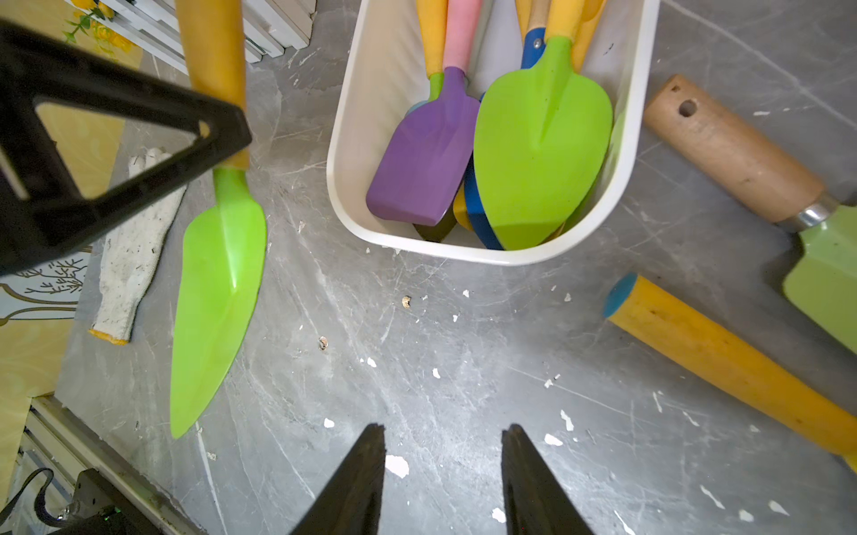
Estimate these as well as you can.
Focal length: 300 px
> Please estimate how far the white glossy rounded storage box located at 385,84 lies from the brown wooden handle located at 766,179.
approx. 8.5 inches
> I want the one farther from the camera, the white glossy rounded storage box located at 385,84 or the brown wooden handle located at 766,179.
the white glossy rounded storage box
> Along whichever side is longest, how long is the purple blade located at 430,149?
approx. 3.9 inches
